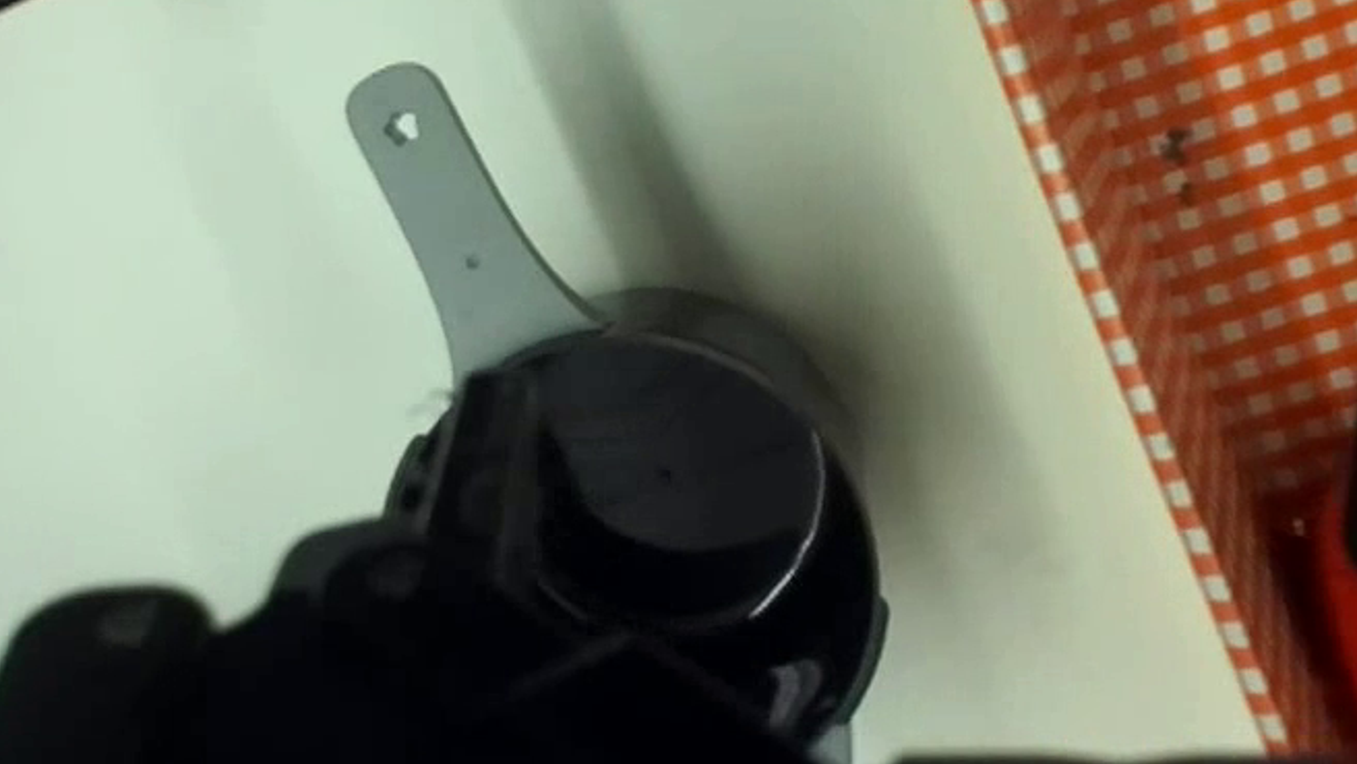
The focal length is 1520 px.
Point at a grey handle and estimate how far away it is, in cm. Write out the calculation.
Pixel: (503, 301)
Edges: (409, 65), (526, 348)
Size in pixels = √((526 − 409)² + (348 − 65)²) = 306 px
True size ≈ 7.1 cm
Distance from the camera = focal length × true size ÷ size in pixels = 1520 × 7.1 ÷ 306 = 35.3 cm
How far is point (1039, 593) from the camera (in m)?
0.43
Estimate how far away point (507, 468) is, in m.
0.14
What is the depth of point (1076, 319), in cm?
41.4
